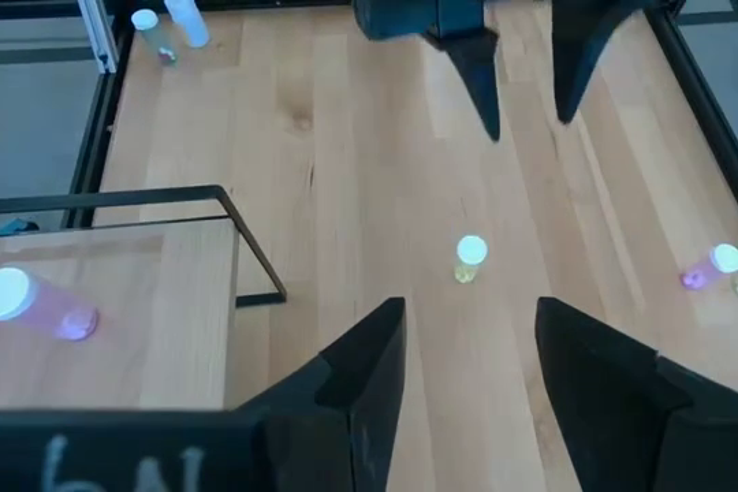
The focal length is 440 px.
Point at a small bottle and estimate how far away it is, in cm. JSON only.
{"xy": [28, 301], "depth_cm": 22.2}
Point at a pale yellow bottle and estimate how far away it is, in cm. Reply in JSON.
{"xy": [470, 246], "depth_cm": 40.1}
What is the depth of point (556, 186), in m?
0.506
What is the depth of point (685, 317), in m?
0.443
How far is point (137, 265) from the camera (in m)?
0.293
